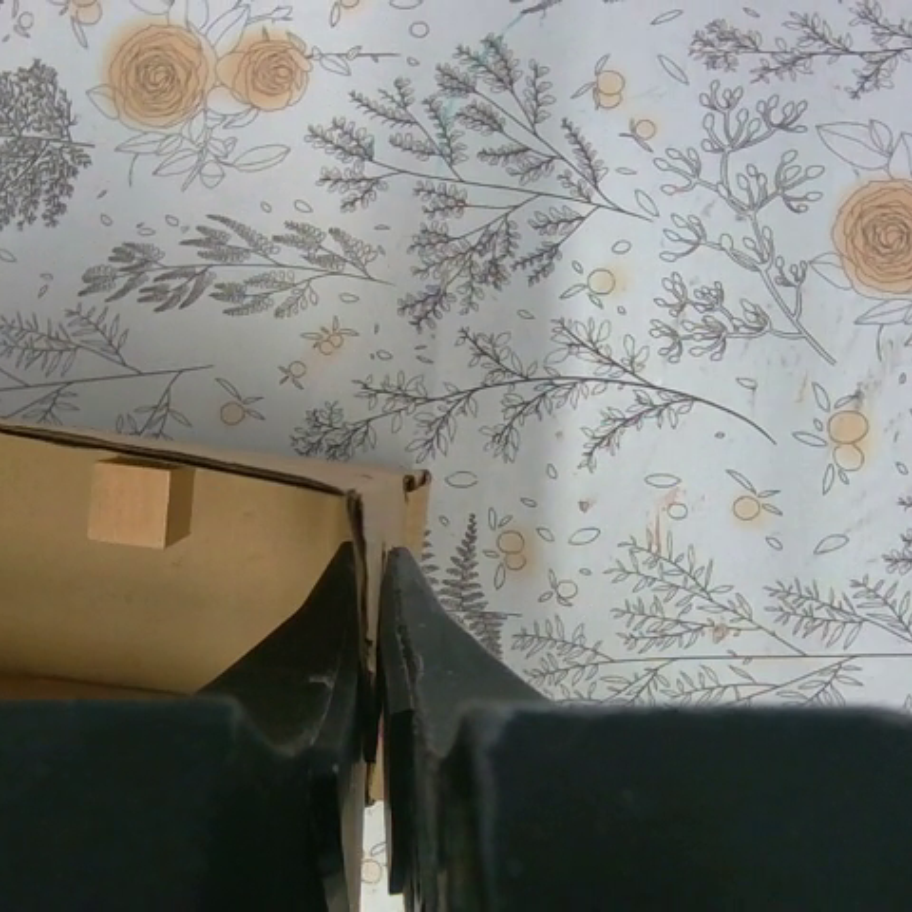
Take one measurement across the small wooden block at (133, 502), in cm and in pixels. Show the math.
Real size ≈ 3.0 cm
Endpoints: (92, 499), (190, 508)
Apparent size = sqrt((190 - 92)^2 + (508 - 499)^2) = 98 px
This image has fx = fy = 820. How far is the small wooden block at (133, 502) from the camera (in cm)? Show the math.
Distance from the camera = focal length * real size / apparent size = 820 * 3.0 / 98 = 25.1 cm
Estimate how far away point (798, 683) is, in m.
0.269
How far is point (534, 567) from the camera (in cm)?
27.8
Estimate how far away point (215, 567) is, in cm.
27.8
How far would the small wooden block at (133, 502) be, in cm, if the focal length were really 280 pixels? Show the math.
Distance from the camera = focal length * real size / apparent size = 280 * 3.0 / 98 = 8.6 cm
